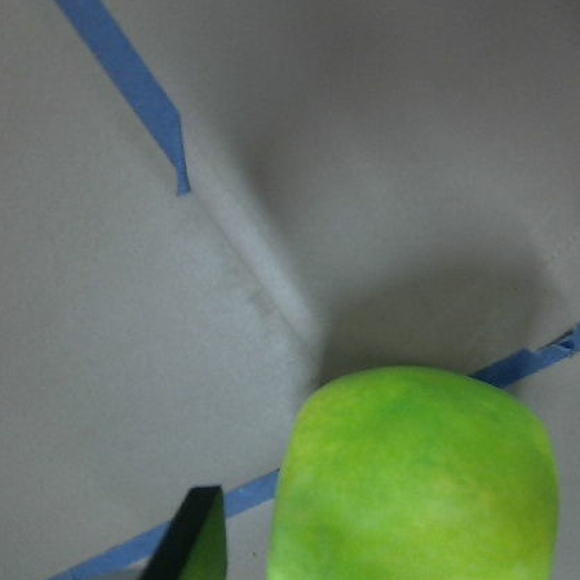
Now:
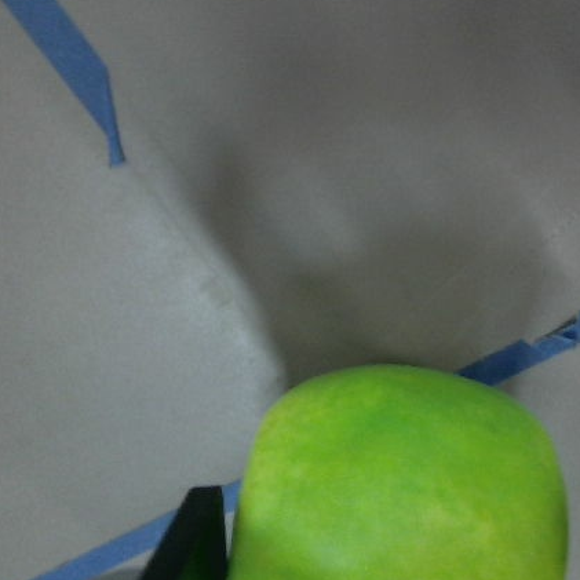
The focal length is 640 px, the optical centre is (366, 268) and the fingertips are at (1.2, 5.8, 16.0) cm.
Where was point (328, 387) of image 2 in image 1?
[357, 382]
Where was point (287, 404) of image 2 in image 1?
[321, 396]
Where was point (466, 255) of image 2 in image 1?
[477, 274]
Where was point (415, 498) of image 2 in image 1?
[429, 470]
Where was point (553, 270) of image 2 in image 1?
[552, 288]
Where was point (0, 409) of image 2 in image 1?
[67, 404]
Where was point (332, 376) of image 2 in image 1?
[360, 374]
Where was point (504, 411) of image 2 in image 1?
[507, 405]
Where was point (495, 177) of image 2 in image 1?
[502, 206]
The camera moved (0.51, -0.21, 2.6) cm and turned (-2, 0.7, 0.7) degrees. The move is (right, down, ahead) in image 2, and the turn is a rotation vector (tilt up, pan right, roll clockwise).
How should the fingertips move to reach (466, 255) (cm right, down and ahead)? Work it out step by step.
Same point in image 1: (477, 274)
Lens distortion: small
Without the rotation = (477, 274) rotated by (2, -0.7, -0.7) degrees = (469, 250)
Shift in y = 250 - 255 = -5 px, too small to triangulate
Depth by eye ≈ 16.0 cm
Right of the camera = (x - centre x) * depth / focal length = (466 - 366) * 16.0 / 640 = 2.5 cm
Down from the camera = (y - centre y) * depth / focal length = (255 - 268) * 16.0 / 640 = -0.3 cm
Offset = (right, down, depth) - fingertips = (2.5, -0.3, 16.0) - (1.2, 5.8, 16.0) = (1.3, -6.1, 0.0) cm
Would the fingertips close on that exact spot? no
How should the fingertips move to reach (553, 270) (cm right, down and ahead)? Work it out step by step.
Same point in image 1: (552, 288)
Lens distortion: small
Without the rotation = (552, 288) rotated by (2, -0.7, -0.7) degrees = (544, 263)
Shift in x = 544 - 553 = -9 px, too small to triangulate
Depth by eye ≈ 16.2 cm
Right of the camera = (x - centre x) * depth / focal length = (553 - 366) * 16.2 / 640 = 4.7 cm
Down from the camera = (y - centre y) * depth / focal length = (270 - 268) * 16.2 / 640 = 0.1 cm
Offset = (right, down, depth) - fingertips = (4.7, 0.1, 16.2) - (1.2, 5.8, 16.0) = (3.5, -5.7, 0.2) cm
Would the fingertips close on that exact spot? no
